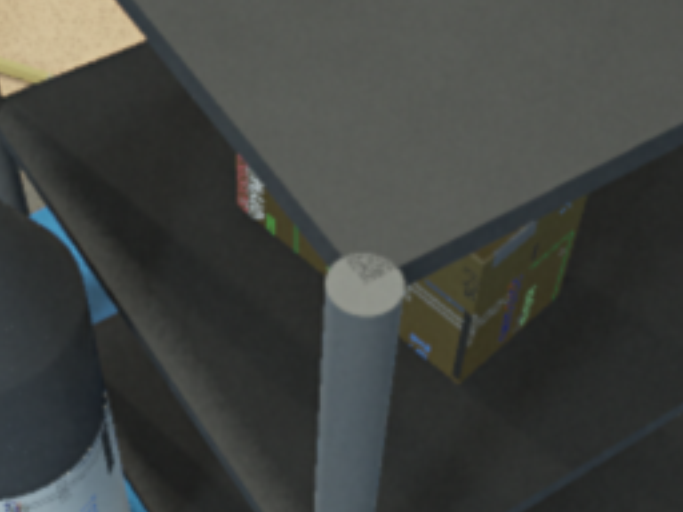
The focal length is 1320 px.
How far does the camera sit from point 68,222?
0.557m

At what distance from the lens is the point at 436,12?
1.173ft

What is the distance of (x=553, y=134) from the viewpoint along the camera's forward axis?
1.088 feet

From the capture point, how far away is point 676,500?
0.705 meters

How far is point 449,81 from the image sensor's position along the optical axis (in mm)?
342

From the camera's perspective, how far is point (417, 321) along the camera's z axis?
0.509 metres

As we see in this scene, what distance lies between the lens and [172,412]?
727 millimetres

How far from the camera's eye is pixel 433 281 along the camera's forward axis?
48.3 cm
